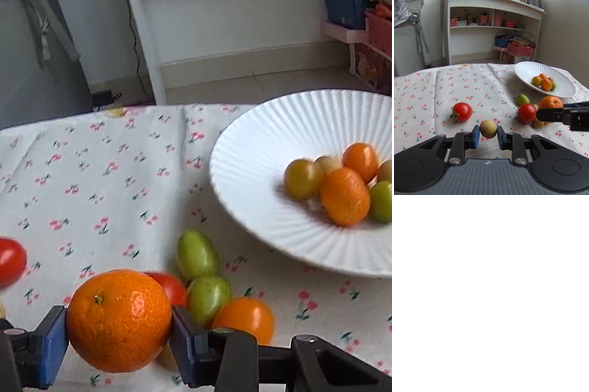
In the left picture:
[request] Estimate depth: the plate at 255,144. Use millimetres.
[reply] approx. 299mm
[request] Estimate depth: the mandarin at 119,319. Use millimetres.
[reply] approx. 116mm
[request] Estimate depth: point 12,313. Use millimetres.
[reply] approx. 233mm
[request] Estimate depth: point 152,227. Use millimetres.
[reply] approx. 281mm
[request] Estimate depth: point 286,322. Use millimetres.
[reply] approx. 206mm
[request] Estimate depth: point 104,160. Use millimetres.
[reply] approx. 368mm
